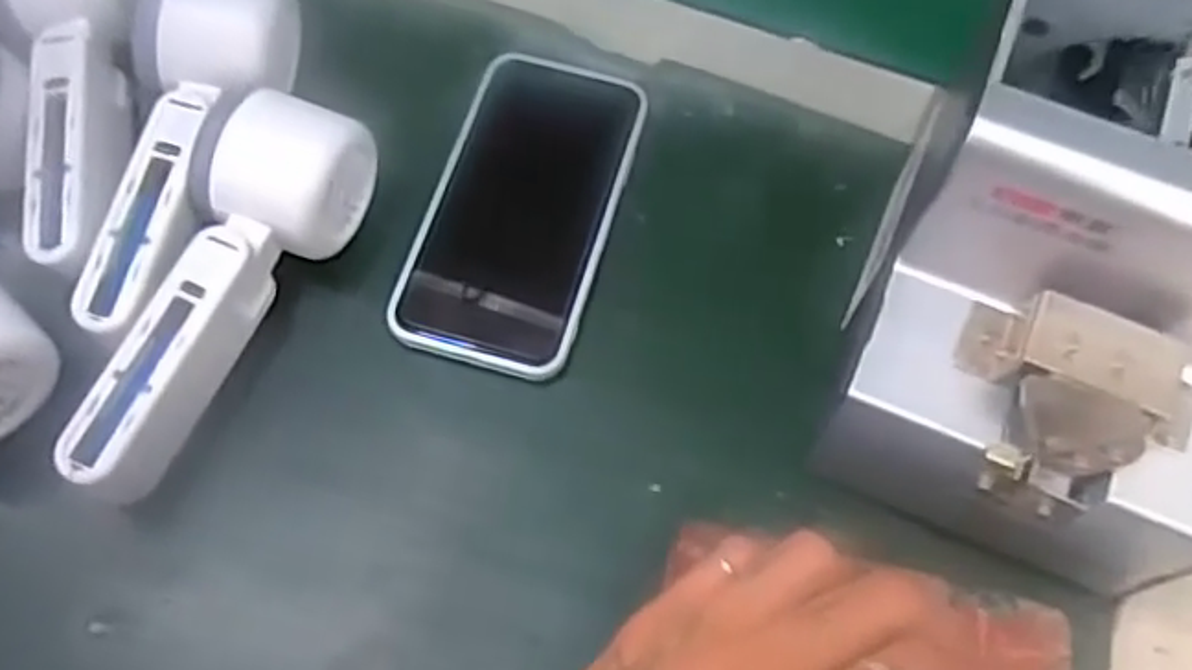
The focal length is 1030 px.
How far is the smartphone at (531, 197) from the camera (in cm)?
42.8
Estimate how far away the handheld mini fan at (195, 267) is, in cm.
38.4
